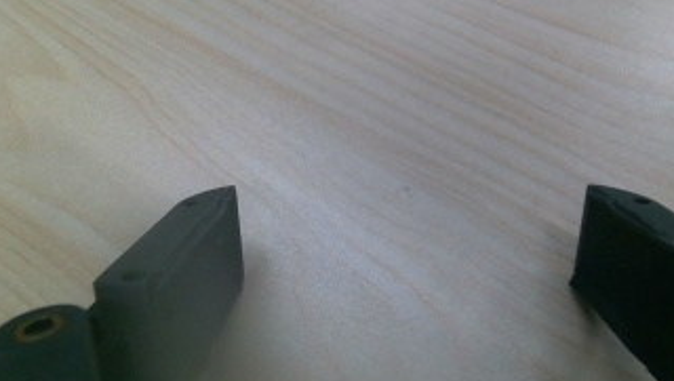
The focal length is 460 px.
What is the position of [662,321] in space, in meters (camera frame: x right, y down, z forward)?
(0.049, 0.020, 0.066)

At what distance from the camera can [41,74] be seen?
138 mm

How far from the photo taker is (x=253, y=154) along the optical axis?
121 millimetres

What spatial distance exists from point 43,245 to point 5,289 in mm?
12

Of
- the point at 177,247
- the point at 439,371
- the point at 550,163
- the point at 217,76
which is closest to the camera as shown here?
the point at 177,247

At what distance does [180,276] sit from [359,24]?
10.1 centimetres

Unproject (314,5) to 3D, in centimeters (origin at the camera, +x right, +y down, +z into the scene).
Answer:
(-0.7, -5.9, 14.5)

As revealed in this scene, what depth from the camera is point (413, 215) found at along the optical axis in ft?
0.36

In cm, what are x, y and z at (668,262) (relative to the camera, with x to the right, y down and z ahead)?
(4.9, 1.1, 6.4)

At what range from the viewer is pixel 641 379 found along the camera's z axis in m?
0.09

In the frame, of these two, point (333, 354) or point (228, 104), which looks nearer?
point (333, 354)

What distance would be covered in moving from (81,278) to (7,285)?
1.6 cm

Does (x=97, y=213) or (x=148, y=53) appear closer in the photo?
(x=97, y=213)

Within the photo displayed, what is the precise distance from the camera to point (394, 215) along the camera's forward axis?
0.11m

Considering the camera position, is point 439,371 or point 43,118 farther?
point 43,118

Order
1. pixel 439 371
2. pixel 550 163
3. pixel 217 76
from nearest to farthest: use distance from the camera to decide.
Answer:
pixel 439 371 → pixel 550 163 → pixel 217 76

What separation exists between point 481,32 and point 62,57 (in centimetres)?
12.6

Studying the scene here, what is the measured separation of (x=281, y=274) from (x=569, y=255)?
0.218ft

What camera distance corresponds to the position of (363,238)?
108mm

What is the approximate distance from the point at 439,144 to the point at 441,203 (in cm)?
1.7

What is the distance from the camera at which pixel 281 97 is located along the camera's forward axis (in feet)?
0.42

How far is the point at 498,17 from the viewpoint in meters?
0.14

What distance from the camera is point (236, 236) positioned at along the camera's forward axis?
0.315 ft
